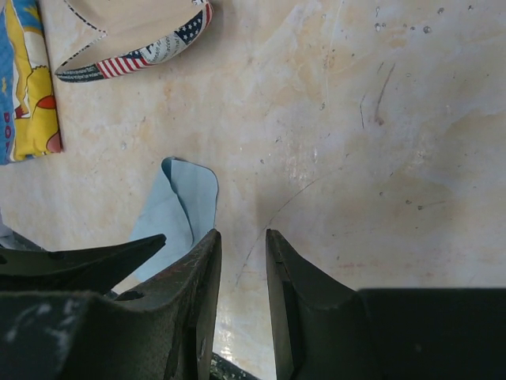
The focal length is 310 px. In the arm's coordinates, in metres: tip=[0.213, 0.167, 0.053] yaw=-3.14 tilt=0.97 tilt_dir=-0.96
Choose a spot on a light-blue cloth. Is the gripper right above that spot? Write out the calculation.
Light-blue cloth: at (179, 207)
Spot straight below the gripper: (294, 219)
Error right in the picture ≈ -0.106 m
Error up in the picture ≈ -0.006 m (measured in the arm's xy plane; from this camera angle, the point appears above the landing spot)
Picture right, in the arm's axes = (cos(yaw), sin(yaw)) = (cos(-3.14), sin(-3.14)) = (-1.000, -0.002)
Picture up, in the arm's axes = (-sin(yaw), cos(yaw)) = (0.002, -1.000)
Move = error right · picture right + error up · picture up = -0.106 · (-1.000, -0.002) + (-0.006) · (0.002, -1.000) = (0.106, 0.006) m
New position = tip + move = (0.213, 0.167) + (0.106, 0.006) = (0.319, 0.173) m
Distance to move = √(0.106² + 0.006²) = 0.106 m
Lined up (within 0.02 m)? 0.106 ≥ 0.02, so no
